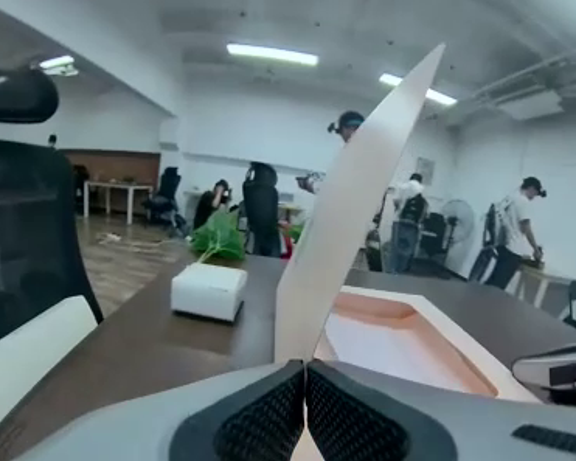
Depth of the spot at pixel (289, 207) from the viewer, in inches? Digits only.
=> 168.4
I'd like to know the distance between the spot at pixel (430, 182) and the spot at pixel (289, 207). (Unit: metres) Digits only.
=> 3.051
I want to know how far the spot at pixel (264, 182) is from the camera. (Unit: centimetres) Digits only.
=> 155.9
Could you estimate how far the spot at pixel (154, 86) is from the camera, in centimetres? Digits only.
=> 309.3
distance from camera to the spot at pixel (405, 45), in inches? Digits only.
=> 105.5
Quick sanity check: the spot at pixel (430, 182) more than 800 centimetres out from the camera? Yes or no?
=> no
